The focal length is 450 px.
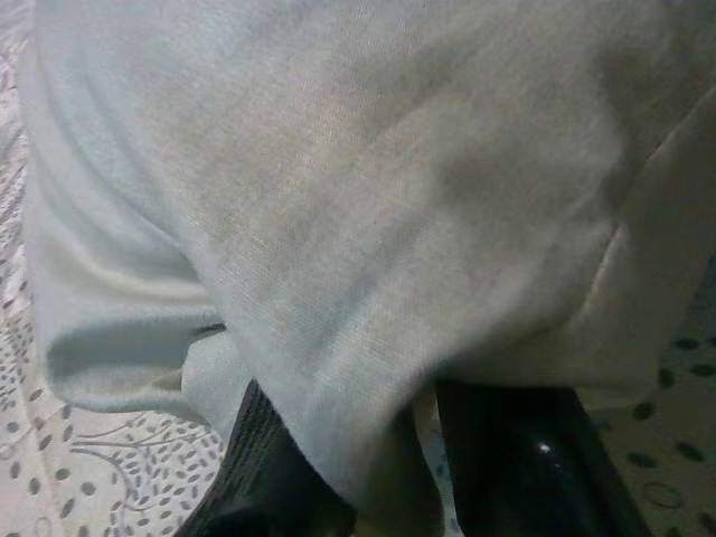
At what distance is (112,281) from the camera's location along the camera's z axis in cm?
10.9

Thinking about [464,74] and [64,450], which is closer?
[464,74]

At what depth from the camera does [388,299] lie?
0.06 meters

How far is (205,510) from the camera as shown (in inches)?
2.07

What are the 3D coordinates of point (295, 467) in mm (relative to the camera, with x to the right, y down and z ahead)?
(-8, 25, 55)

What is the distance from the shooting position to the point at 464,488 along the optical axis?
6.4 cm

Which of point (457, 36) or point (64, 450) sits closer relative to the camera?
point (457, 36)

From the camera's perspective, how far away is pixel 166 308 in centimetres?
10.3

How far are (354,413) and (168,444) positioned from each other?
0.617ft

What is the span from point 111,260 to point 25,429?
189 millimetres

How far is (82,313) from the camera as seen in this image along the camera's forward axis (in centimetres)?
11.2

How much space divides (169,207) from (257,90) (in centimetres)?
2.1

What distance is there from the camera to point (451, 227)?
0.181 ft

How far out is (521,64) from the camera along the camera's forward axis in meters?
0.06

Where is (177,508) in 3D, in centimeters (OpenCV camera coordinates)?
(-7.6, 10.3, 19.0)

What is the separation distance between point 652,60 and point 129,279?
0.356 feet

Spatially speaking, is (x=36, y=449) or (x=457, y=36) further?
(x=36, y=449)

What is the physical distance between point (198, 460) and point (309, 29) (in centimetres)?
19.2

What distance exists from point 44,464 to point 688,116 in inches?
10.91

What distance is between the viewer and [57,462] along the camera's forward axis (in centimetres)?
21.8

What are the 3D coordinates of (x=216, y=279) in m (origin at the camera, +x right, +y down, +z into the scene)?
(-0.019, 0.002, 0.062)
